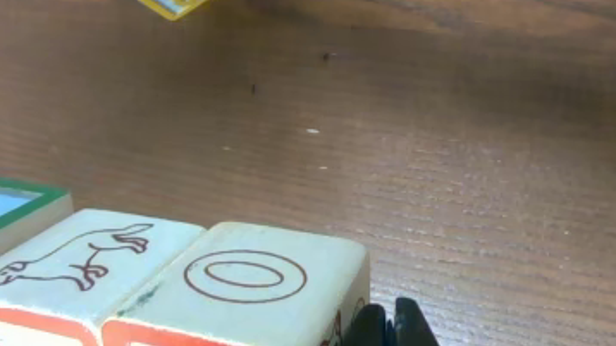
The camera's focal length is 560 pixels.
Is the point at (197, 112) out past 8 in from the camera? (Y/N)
Y
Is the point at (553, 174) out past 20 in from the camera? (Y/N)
N
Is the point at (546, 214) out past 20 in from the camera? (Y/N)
N
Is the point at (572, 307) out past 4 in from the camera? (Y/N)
Y
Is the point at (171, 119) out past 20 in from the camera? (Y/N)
N
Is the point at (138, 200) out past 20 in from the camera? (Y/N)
N
